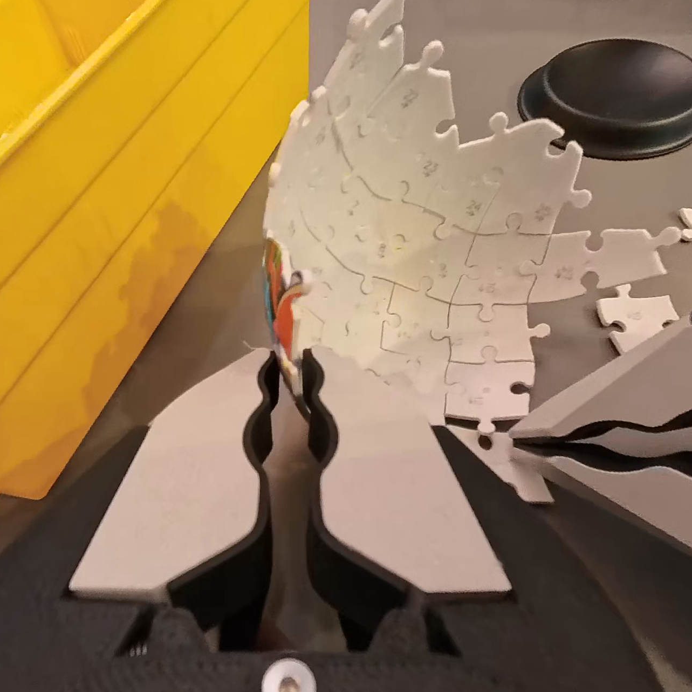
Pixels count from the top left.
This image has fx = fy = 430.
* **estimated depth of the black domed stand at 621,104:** 243 mm
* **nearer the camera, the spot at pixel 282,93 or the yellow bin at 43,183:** the yellow bin at 43,183
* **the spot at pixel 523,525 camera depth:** 74 mm
